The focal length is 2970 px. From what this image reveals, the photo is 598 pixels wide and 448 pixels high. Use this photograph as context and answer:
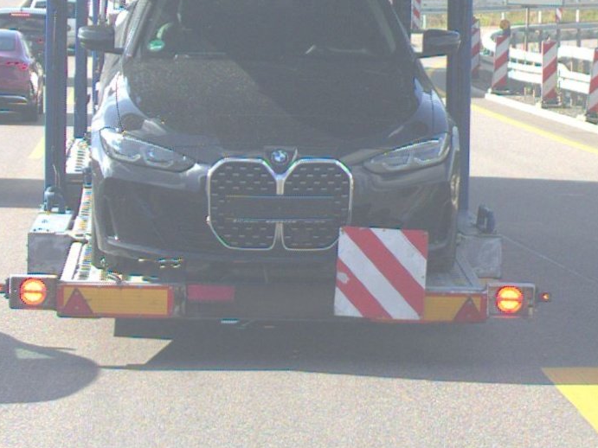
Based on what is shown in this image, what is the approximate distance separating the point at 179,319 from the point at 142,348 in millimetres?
439

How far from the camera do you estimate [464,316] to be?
14.2 metres

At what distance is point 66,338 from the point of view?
15927 mm

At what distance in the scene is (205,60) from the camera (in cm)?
1479

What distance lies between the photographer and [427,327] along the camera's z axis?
1392 centimetres

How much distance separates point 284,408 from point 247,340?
9.68 feet

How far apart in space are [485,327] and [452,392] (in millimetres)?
716

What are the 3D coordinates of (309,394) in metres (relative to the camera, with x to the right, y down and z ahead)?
(0.05, 0.77, 13.46)

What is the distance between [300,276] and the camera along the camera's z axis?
1569 cm

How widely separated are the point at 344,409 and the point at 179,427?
1.02 m

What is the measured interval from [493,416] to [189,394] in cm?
146

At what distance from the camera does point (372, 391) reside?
44.8 ft

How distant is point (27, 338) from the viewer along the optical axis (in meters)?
15.8

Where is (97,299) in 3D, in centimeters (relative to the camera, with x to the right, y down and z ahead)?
(-96, 36, 1414)

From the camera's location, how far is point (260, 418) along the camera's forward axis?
12.5 m

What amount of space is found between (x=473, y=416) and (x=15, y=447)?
2.16 m

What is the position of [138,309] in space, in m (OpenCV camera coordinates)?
(-0.77, 0.41, 14.18)

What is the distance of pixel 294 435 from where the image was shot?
12023 millimetres
